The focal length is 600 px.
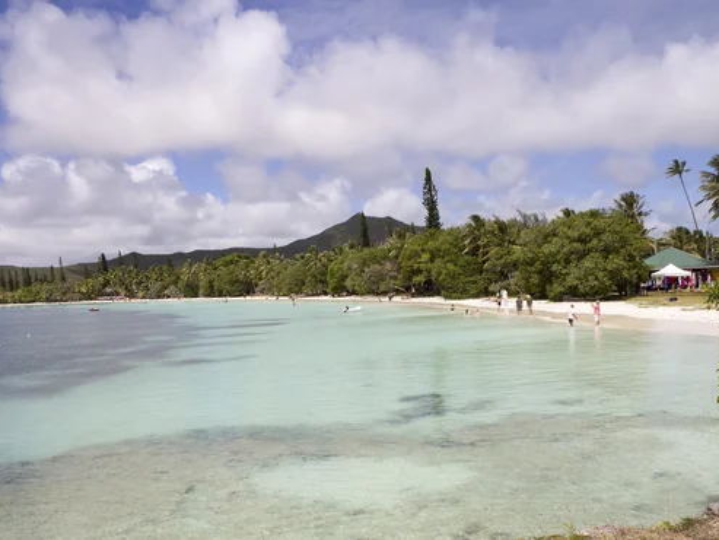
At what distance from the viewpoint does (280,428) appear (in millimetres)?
13859

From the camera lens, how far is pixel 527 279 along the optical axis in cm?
5394

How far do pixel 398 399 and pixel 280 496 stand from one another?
7576 mm

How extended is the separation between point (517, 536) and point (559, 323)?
30280mm

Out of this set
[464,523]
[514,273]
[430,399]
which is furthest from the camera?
[514,273]

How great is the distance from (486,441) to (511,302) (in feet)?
150

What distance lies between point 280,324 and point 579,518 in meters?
45.6

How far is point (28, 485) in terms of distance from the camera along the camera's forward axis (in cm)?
1099

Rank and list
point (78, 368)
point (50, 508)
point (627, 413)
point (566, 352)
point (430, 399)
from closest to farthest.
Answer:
point (50, 508) → point (627, 413) → point (430, 399) → point (566, 352) → point (78, 368)

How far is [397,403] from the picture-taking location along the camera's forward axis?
51.8ft

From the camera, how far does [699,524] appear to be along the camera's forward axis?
5.49m

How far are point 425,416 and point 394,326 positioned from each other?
29.0 meters

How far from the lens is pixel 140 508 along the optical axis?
9.15 m

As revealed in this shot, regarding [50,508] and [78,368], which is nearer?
[50,508]

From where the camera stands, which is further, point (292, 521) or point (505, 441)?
point (505, 441)

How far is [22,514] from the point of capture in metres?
9.41

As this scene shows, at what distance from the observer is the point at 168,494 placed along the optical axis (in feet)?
31.9

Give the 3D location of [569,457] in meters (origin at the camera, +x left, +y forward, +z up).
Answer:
(-3.56, 9.91, -3.17)

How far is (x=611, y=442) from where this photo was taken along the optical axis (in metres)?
10.6

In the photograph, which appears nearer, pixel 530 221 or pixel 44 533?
pixel 44 533

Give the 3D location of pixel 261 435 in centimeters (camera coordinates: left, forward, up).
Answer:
(215, 1331, -367)

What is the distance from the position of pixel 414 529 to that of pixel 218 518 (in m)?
2.82

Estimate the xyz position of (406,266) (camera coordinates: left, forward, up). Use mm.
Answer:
(-5932, 74920, 454)
